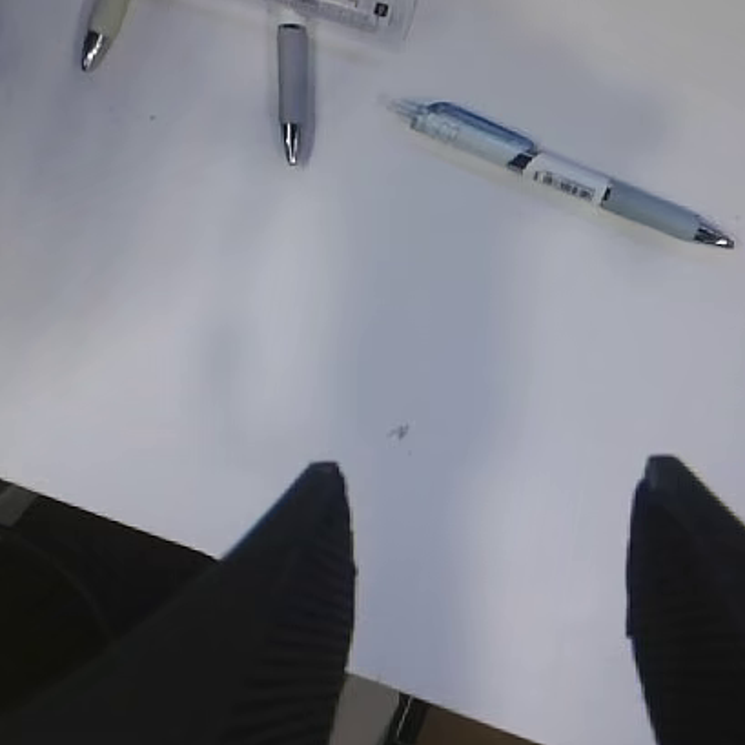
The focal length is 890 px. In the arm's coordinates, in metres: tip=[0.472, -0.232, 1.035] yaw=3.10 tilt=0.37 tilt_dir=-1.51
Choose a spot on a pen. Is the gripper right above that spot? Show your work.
Pen: at (441, 121)
Where the gripper would land: (495, 324)
Error right in the picture ~ -0.021 m
Error up in the picture ~ 0.082 m
Picture right, in the arm's axes = (cos(yaw), sin(yaw)) = (cos(3.10), sin(3.10)) = (-0.999, 0.042)
Picture up, in the arm's axes = (-sin(yaw), cos(yaw)) = (-0.042, -0.999)
Move = error right * picture right + error up * picture up = -0.021 * (-0.999, 0.042) + 0.082 * (-0.042, -0.999) = (0.018, -0.083) m
Target = tip + move = (0.472, -0.232) + (0.018, -0.083) = (0.490, -0.315) m
Length of the move = sqrt(0.018**2 + (-0.083)**2) = 0.085 m
Lined up (within 0.02 m)? 0.085 >= 0.02, so no
